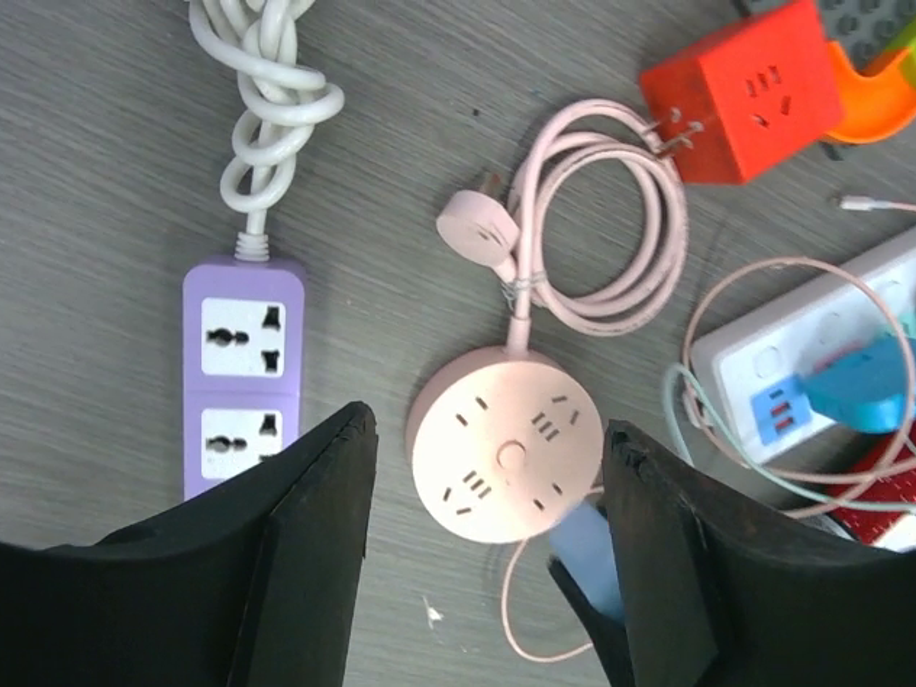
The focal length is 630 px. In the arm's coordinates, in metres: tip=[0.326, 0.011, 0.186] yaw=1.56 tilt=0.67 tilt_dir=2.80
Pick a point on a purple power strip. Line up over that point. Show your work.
Purple power strip: pixel (244, 297)
Where the gripper would land: (405, 304)
Offset right in the image ≈ -0.072 m
Offset up in the image ≈ 0.011 m
Image right, in the arm's axes = (cos(yaw), sin(yaw)) = (cos(1.56), sin(1.56)) = (0.011, 1.000)
Image up, in the arm's axes = (-sin(yaw), cos(yaw)) = (-1.000, 0.011)
Move = offset right * image right + offset up * image up = -0.072 * (0.011, 1.000) + 0.011 * (-1.000, 0.011) = (-0.012, -0.072) m
Target = tip + move = (0.326, 0.011) + (-0.012, -0.072) = (0.314, -0.061) m
Distance to move = sqrt((-0.012)^2 + (-0.072)^2) = 0.073 m
Lined up before the move (within 0.02 m)? 0.073 >= 0.02, so no
